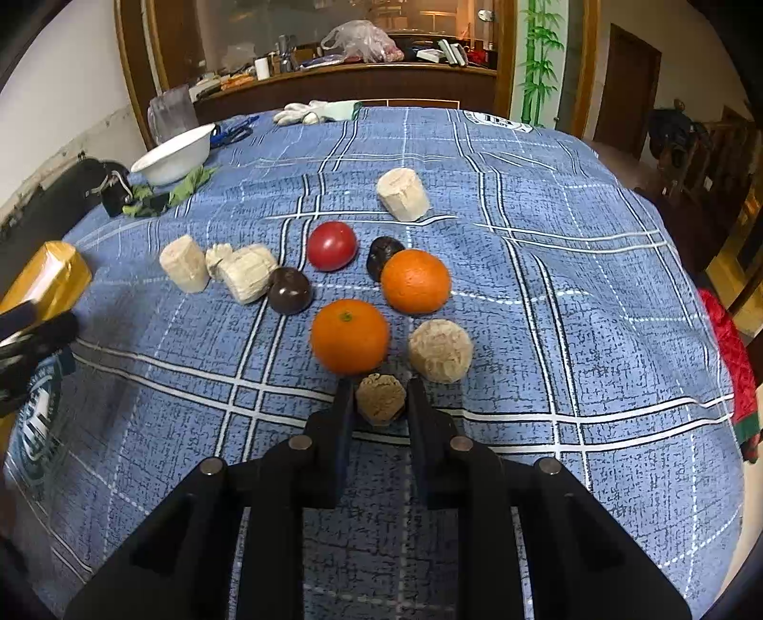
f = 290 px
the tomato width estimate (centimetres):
3
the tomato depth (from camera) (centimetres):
17
